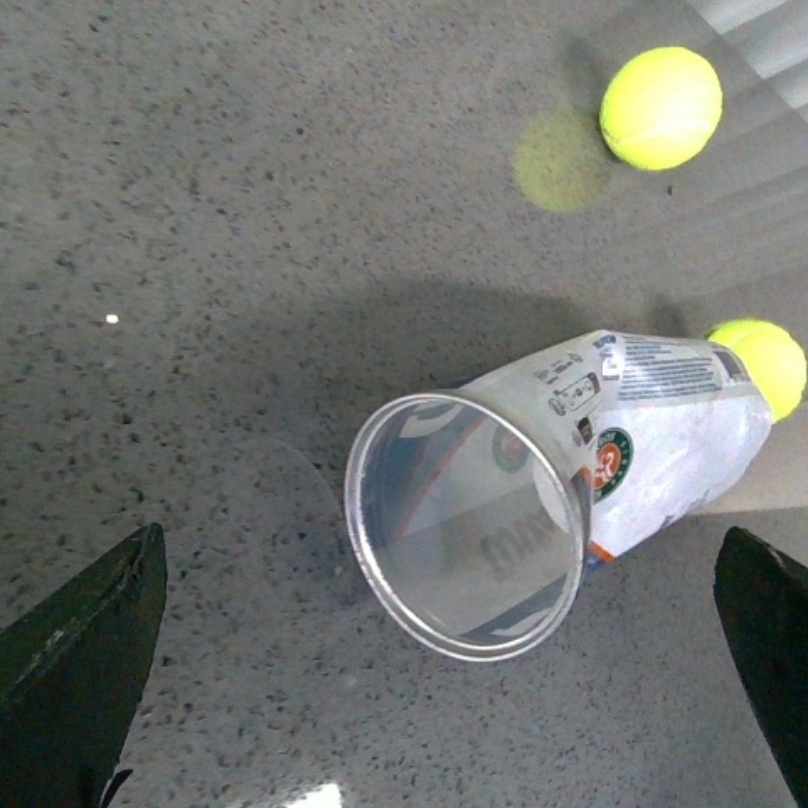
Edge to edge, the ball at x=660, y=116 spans 6.6 cm.
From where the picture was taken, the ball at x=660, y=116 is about 37.6 cm away.
